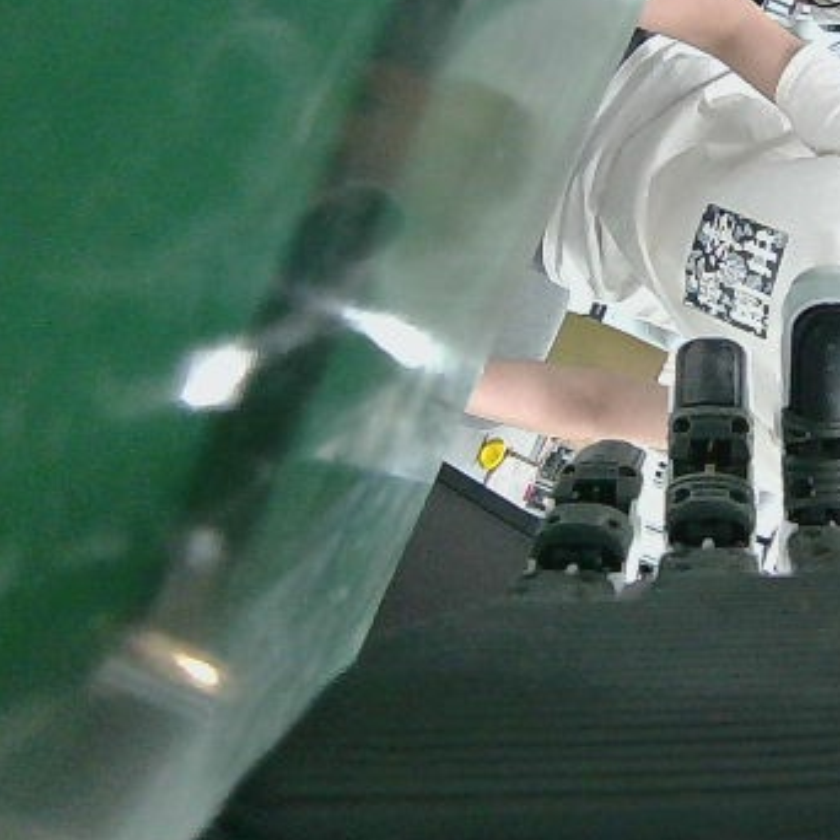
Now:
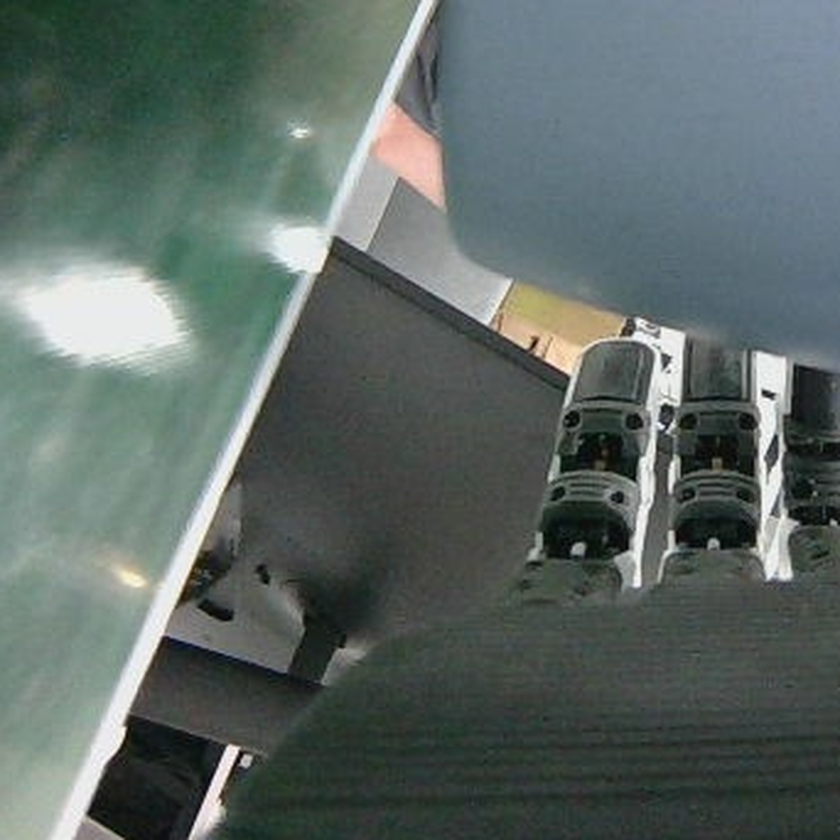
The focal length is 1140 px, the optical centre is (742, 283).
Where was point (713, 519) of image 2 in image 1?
on the gripper
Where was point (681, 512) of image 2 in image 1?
on the gripper
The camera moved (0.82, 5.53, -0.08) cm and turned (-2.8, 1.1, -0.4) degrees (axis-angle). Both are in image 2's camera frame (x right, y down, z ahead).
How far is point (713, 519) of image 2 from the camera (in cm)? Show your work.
Same point in image 1: it moves with the camera, so can't triangulate
Depth ≈ 19.8 cm
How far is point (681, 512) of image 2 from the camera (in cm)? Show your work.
Same point in image 1: it moves with the camera, so can't triangulate
Depth ≈ 20.3 cm
